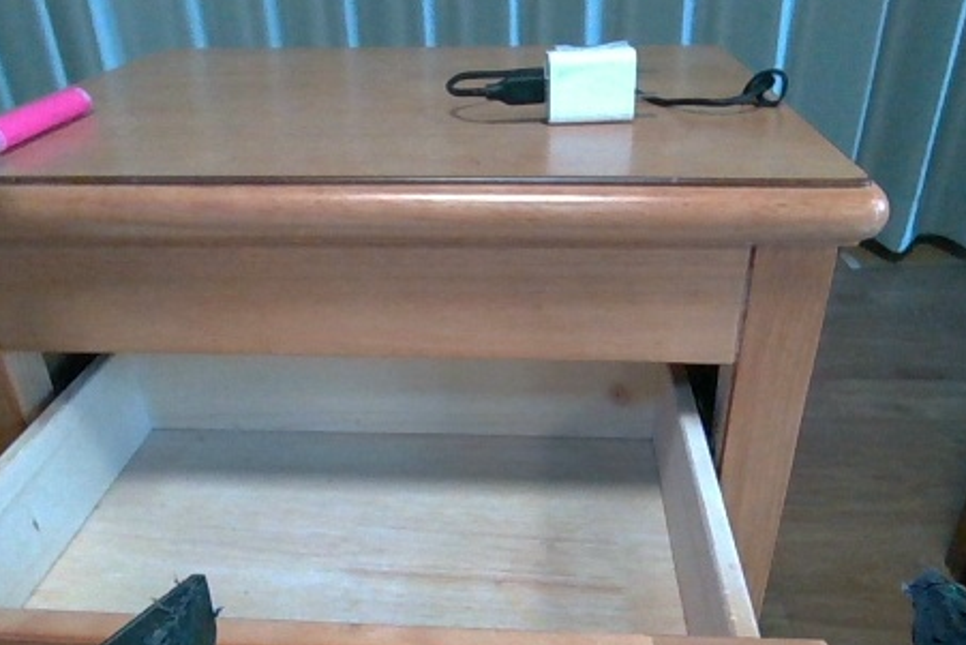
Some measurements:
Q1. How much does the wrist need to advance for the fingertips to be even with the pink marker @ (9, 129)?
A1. Approx. 36.8cm.

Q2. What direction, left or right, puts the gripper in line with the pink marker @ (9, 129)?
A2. The answer is left.

